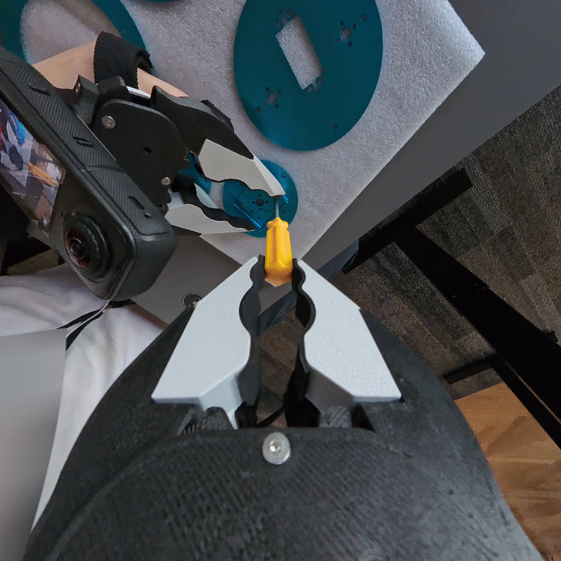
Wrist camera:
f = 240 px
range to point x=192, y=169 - 22.3cm.
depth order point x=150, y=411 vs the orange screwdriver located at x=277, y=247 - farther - The orange screwdriver located at x=277, y=247.
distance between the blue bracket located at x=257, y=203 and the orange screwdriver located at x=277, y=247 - 12.9cm.
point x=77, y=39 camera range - 19.6cm.
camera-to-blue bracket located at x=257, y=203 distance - 25.6cm.
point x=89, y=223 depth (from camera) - 8.6cm.
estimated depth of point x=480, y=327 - 48.1cm.
